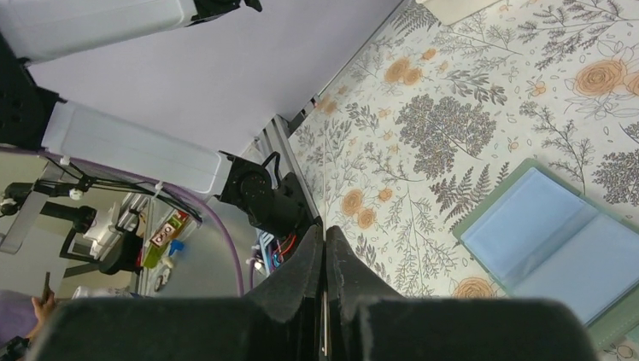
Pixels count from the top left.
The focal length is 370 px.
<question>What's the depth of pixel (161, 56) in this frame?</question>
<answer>67.8 cm</answer>
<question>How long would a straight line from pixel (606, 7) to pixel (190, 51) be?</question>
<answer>62.0 cm</answer>
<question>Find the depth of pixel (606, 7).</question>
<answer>36.3 cm</answer>
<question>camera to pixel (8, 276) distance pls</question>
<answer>182.0 cm</answer>
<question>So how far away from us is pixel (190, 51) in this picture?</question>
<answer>68.7 cm</answer>
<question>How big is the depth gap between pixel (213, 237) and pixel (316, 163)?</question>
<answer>14.9 cm</answer>
